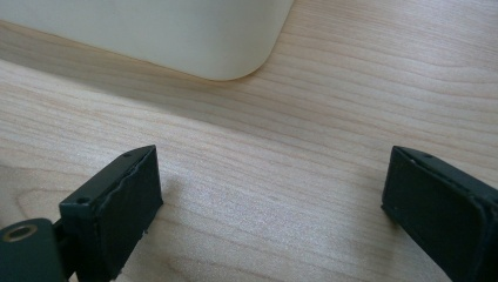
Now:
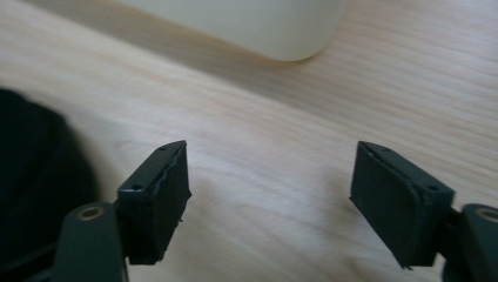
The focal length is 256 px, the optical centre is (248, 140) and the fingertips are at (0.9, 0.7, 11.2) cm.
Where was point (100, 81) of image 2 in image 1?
[2, 119]
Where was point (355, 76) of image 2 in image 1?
[301, 91]
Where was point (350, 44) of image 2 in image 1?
[294, 57]
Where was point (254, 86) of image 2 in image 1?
[189, 110]
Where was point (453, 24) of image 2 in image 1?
[396, 31]
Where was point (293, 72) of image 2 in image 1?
[232, 91]
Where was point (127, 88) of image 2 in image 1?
[37, 125]
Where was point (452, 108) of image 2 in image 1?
[408, 118]
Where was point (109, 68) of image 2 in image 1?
[16, 103]
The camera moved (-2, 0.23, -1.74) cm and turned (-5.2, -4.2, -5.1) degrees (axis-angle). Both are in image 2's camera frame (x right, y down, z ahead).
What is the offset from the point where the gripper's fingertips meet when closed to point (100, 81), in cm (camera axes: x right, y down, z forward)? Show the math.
Match in image 1: (2, 119)
Lens distortion: small
With the camera's turn undone = (2, 119) rotated by (5.2, 4.2, 5.1) degrees = (36, 77)
Parallax in x = 36 - 100 = -64 px
Pixels from centre = 36 - 248 = -212 px
Depth = (focal length × move right - pixels from centre × move ahead) / parallax = (256 × (-2) - (-212) × (-1.74)) / (-64) = (-512 - 368.88) / (-64) = -880.88 / (-64) = 13.8 cm
Right of the camera = (x - centre x) × depth / focal length = (100 - 248) × 13.8 / 256 = -8.0 cm
Down from the camera = (y - centre y) × depth / focal length = (81 - 140) × 13.8 / 256 = -3.2 cm
Offset = (right, down, depth) - fingertips = (-8.0, -3.2, 13.8) - (0.9, 0.7, 11.2) = (-8.9, -3.9, 2.6) cm
Between the fingers? no
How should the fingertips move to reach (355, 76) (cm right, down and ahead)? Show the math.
Match in image 1: (301, 91)
Lens distortion: small
With the camera's turn undone = (301, 91) rotated by (5.2, 4.2, 5.1) degrees = (328, 71)
Parallax in x = 328 - 355 = -27 px
Pixels from centre = 328 - 248 = 80 px
Depth = (focal length × move right - pixels from centre × move ahead) / parallax = (256 × (-2) - 80 × (-1.74)) / (-27) = (-512 - (-139.2)) / (-27) = -372.8 / (-27) = 13.8 cm
Right of the camera = (x - centre x) × depth / focal length = (355 - 248) × 13.8 / 256 = 5.8 cm
Down from the camera = (y - centre y) × depth / focal length = (76 - 140) × 13.8 / 256 = -3.5 cm
Offset = (right, down, depth) - fingertips = (5.8, -3.5, 13.8) - (0.9, 0.7, 11.2) = (4.9, -4.2, 2.6) cm
Between the fingers? no
